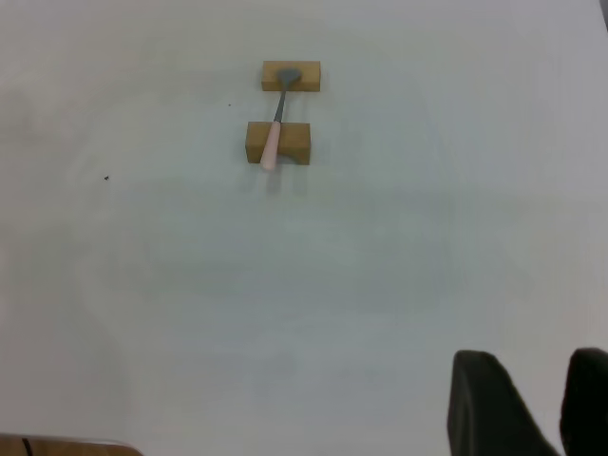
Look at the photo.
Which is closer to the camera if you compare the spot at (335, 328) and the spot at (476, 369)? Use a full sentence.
Of the spot at (476, 369) and the spot at (335, 328), the one nearer the lens is the spot at (476, 369).
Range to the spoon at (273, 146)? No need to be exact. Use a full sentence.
The photo places the spoon at (273, 146) at a depth of 542 millimetres.
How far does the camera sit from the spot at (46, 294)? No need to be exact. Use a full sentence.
From where the picture was taken, the spot at (46, 294) is about 526 millimetres away.
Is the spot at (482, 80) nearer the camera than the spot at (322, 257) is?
no
